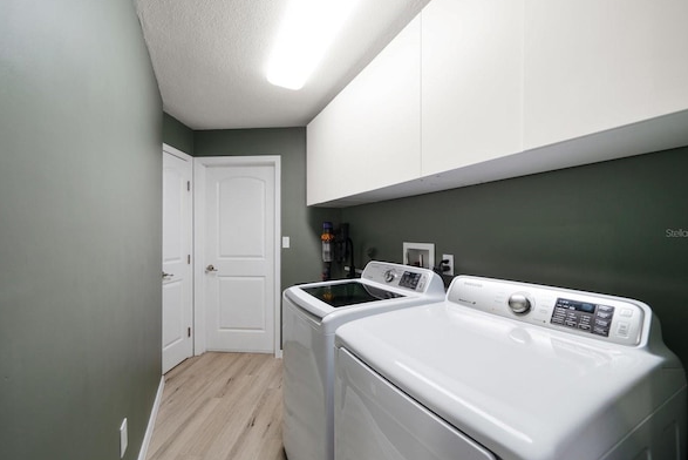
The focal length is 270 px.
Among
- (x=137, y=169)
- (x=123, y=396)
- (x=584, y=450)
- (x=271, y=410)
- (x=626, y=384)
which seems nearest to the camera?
(x=584, y=450)

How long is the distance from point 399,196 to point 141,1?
1730 mm

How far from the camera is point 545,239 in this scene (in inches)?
44.5

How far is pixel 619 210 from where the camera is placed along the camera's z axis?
95 cm

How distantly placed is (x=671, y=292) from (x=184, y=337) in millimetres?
3312

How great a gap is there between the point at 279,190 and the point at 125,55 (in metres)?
1.61

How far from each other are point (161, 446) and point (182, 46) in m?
2.44

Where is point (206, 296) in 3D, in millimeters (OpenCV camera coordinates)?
(-1490, 717, 2850)

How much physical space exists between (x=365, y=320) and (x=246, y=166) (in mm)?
2449

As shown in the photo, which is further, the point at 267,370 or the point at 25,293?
the point at 267,370

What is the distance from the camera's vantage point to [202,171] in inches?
110

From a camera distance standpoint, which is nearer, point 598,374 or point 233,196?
point 598,374

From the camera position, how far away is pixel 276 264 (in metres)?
2.81

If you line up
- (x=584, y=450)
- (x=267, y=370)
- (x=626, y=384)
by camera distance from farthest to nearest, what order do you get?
(x=267, y=370), (x=626, y=384), (x=584, y=450)

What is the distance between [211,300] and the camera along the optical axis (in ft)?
9.37

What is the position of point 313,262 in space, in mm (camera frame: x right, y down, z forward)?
(-328, 339, 2807)

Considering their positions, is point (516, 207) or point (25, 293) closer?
point (25, 293)

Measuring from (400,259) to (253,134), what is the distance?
2001 mm

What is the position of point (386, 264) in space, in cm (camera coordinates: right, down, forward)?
(25, 21, 167)

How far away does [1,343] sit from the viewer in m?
0.55

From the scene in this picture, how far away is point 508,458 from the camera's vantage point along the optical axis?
412mm

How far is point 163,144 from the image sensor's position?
2.32 meters

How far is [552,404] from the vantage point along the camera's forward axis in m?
0.48
